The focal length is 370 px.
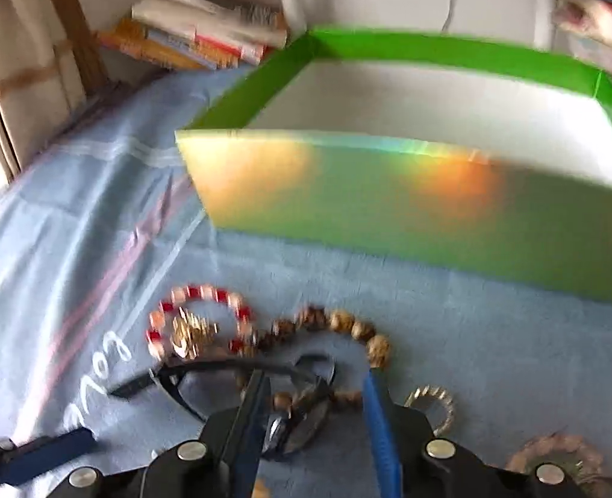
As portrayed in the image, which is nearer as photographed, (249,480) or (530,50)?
(249,480)

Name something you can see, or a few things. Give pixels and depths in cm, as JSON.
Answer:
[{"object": "looped strap", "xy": [286, 412], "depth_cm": 14.4}, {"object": "blurred round ornament", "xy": [563, 455], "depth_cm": 10.9}]

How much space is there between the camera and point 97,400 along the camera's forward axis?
0.552 feet

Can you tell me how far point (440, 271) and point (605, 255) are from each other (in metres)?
0.09

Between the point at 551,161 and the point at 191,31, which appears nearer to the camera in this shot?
the point at 551,161

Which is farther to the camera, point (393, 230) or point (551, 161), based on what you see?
point (551, 161)

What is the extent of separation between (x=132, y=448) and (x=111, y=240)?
166 mm

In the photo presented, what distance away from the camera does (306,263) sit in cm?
20.9

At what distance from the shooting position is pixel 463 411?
13.8 cm

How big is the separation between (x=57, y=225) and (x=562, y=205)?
38.3cm

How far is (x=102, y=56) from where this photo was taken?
0.49 m

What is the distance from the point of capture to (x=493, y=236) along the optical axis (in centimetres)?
15.9

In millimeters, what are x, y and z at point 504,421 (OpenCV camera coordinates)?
(85, 72, 130)

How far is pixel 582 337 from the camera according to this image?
146 millimetres

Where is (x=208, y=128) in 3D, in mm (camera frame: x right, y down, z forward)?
(-59, -74, 212)

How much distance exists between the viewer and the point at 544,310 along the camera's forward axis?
0.529 feet

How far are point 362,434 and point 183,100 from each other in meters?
0.43

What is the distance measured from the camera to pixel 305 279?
0.662ft
